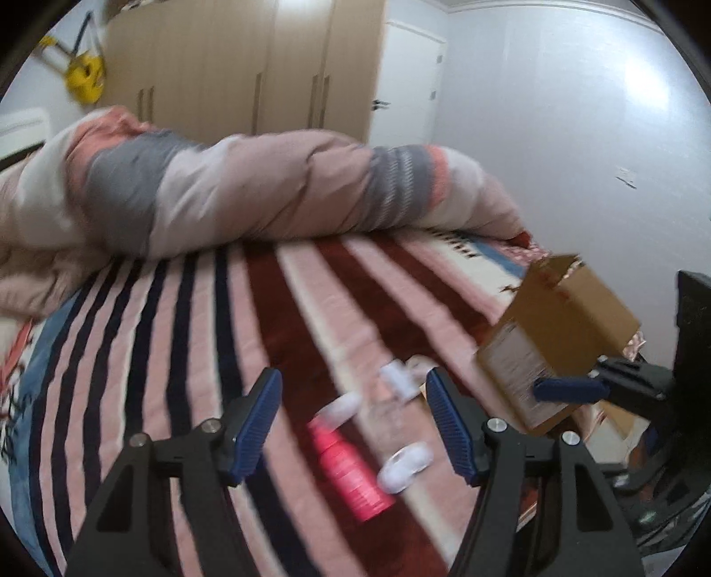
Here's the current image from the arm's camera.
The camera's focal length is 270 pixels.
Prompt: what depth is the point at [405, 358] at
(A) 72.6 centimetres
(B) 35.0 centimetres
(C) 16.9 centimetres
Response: B

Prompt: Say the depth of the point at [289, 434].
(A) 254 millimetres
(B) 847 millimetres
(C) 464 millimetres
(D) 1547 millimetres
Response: A

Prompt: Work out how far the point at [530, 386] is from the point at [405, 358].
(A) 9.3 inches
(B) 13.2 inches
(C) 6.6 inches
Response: C

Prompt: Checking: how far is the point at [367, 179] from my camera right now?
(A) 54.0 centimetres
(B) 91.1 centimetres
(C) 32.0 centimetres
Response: A

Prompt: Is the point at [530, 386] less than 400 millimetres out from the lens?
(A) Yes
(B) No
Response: A

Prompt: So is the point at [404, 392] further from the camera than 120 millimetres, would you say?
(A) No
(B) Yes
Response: B

